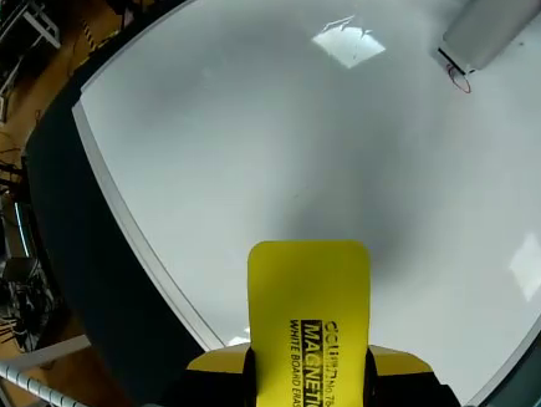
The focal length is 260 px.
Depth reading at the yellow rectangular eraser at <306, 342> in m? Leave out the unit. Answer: 0.086
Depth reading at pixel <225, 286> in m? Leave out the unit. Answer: 0.192
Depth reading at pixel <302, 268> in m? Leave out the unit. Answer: 0.094
